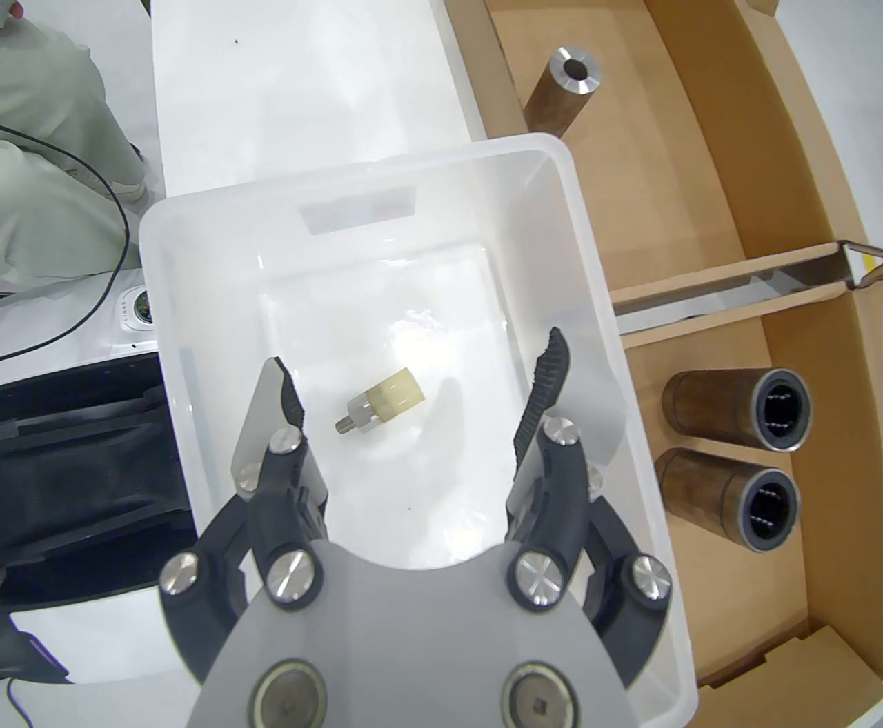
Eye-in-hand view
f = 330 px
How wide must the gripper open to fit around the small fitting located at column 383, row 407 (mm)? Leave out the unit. 24
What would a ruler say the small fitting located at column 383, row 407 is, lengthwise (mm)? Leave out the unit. 63
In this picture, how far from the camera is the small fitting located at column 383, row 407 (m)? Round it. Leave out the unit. 0.21
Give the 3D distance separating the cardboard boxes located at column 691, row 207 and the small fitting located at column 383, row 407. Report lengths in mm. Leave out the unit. 303
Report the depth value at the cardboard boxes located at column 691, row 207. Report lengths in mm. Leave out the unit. 268
